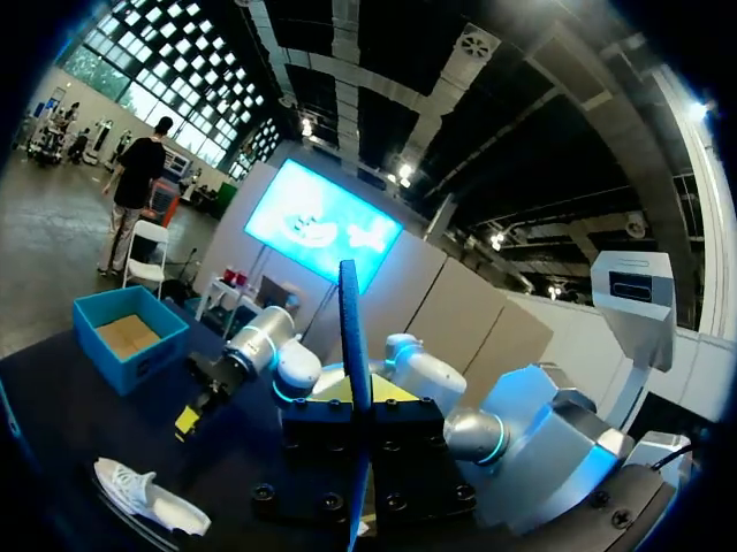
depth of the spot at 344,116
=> roughly 517.0 centimeters
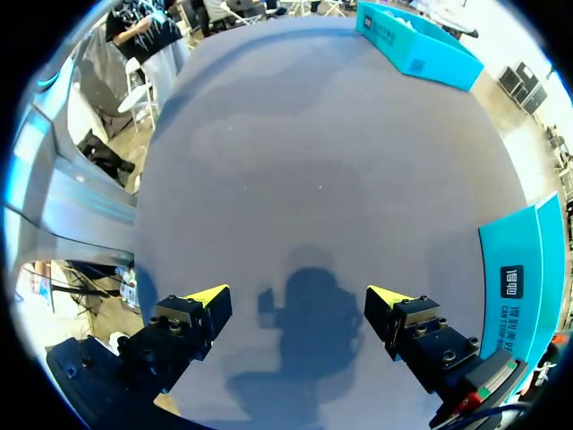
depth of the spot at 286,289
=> roughly 23.3 centimeters
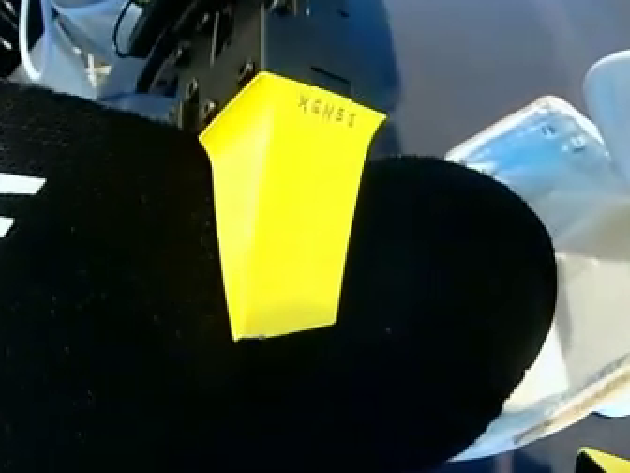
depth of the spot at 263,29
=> roughly 5.5 centimeters
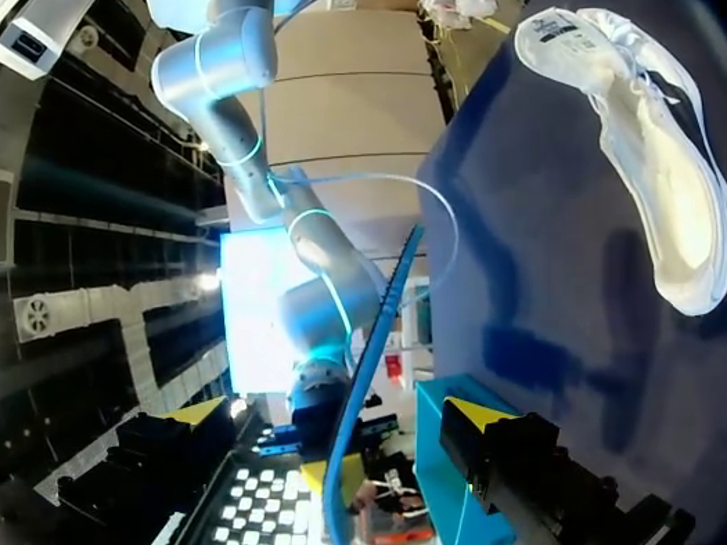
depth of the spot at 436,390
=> roughly 62.3 centimeters
